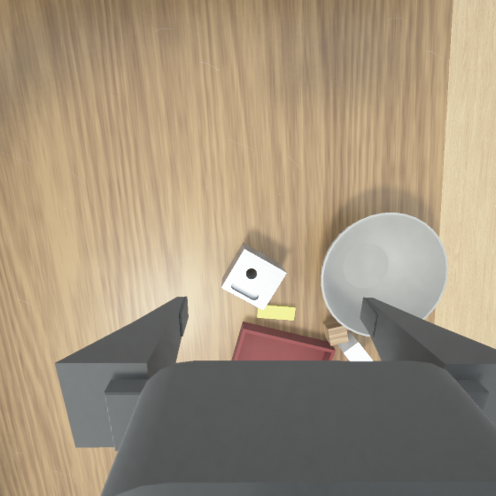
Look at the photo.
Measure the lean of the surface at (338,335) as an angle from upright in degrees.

90

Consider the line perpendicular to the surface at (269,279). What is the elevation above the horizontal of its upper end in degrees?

90

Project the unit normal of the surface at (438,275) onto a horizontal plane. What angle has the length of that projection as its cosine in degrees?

16

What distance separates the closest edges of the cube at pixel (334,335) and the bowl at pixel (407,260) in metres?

0.02

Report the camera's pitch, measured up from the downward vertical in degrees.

12

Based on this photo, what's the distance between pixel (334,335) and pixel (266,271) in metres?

0.16

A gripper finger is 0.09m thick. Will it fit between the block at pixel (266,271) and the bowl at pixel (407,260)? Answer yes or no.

No.

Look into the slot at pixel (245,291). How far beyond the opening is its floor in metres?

0.01

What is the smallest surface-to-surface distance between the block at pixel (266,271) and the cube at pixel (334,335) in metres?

0.11

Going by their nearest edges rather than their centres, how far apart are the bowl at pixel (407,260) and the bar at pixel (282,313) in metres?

0.06

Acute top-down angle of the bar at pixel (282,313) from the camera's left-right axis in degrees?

6

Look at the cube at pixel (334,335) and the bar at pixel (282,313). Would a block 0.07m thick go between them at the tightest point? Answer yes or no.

No.

